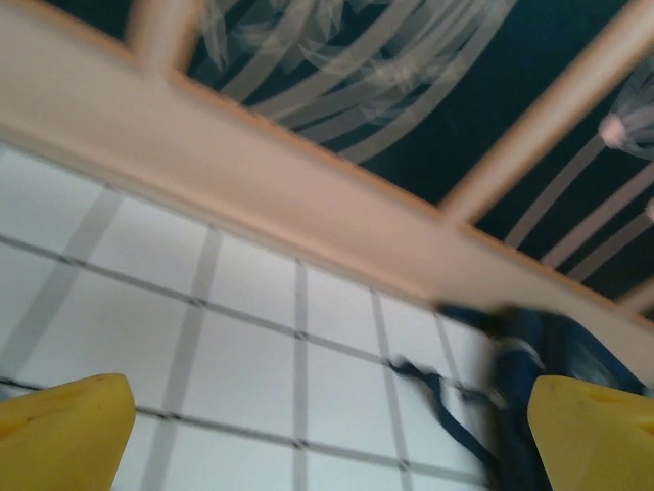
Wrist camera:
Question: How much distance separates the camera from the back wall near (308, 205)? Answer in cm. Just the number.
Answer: 44.6

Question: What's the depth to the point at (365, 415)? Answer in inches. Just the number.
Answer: 14.0

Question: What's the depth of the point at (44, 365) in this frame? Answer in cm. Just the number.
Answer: 24.9

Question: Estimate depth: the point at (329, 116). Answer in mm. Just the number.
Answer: 387

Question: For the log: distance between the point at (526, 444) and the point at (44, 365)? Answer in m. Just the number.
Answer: 0.402

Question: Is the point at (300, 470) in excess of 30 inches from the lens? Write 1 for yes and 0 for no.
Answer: 0

